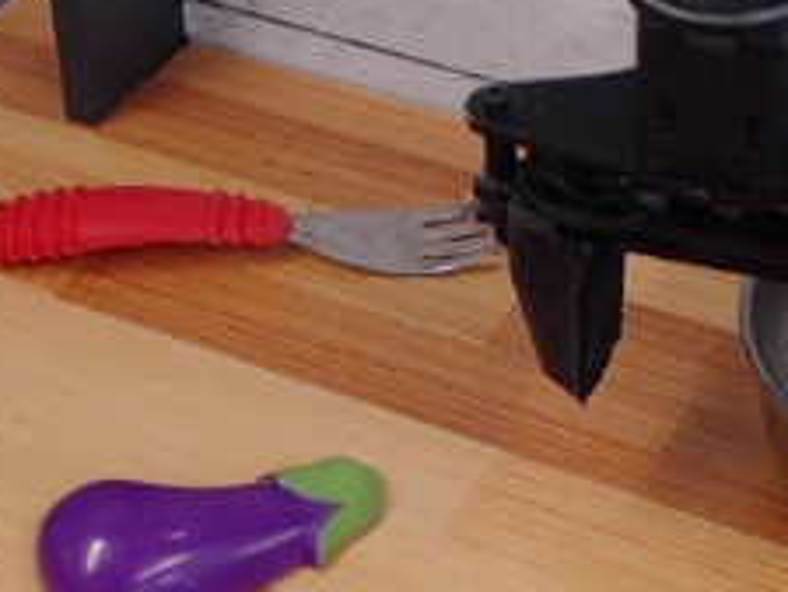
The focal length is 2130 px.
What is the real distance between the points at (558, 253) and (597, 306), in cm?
2.6
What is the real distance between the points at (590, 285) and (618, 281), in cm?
2.3
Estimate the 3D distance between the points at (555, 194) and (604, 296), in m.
0.04
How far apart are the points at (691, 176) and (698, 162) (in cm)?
0.4
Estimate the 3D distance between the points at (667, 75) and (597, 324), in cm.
7.7
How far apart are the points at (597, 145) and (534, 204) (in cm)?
1.9
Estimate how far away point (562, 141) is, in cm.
40.5
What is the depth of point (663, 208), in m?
0.42
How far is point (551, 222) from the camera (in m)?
0.41
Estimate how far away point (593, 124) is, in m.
0.41
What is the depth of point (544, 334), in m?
0.44
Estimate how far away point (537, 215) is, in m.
0.41
